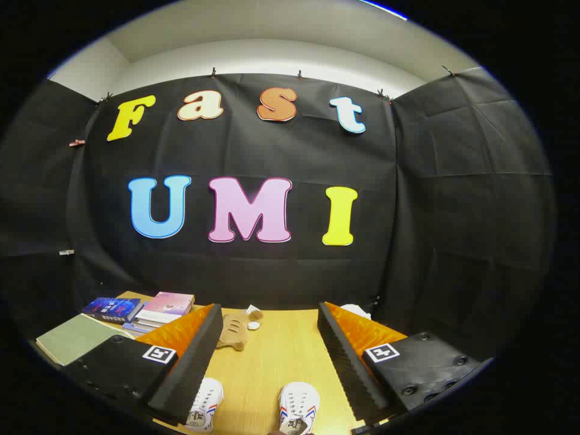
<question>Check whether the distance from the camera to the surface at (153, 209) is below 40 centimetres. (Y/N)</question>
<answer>N.</answer>
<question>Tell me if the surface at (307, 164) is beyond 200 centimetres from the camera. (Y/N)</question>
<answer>N.</answer>
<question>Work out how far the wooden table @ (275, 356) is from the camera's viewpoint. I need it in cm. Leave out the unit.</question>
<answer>44.5</answer>
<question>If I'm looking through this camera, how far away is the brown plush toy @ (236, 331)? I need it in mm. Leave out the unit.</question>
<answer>507</answer>
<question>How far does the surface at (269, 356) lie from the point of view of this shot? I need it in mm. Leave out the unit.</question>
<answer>444</answer>
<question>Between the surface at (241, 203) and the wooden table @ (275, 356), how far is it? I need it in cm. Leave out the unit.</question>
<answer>67.7</answer>
